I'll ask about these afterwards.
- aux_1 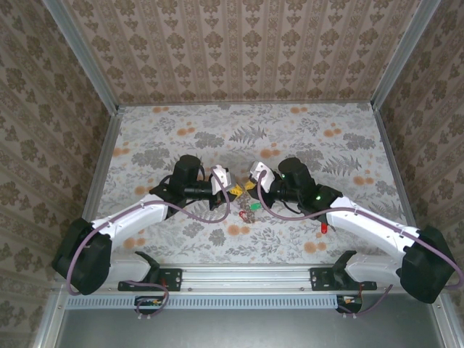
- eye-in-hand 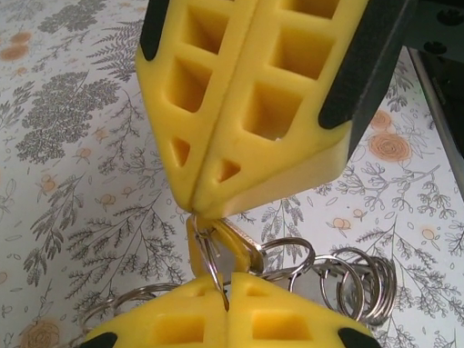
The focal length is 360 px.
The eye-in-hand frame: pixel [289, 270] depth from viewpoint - 26.2cm
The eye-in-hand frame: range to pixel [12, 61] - 46.5cm
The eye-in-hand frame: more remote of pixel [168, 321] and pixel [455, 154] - Pixel [455, 154]
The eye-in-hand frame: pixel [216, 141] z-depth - 7.5cm
